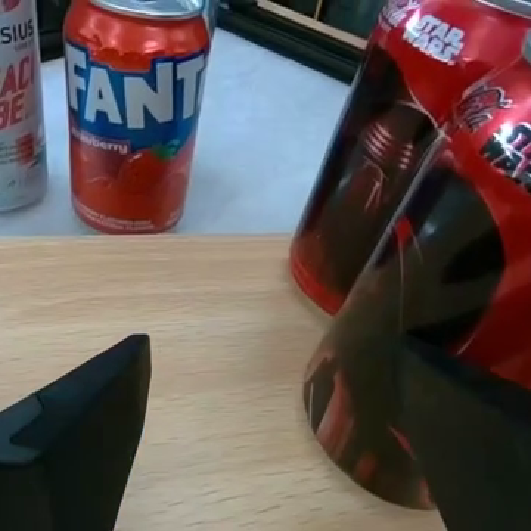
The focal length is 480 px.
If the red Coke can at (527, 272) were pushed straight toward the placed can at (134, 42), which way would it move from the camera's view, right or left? left
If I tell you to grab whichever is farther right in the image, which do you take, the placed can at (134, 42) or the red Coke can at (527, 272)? the red Coke can
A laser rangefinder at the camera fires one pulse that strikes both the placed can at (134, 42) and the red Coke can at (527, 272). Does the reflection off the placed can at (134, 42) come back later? yes
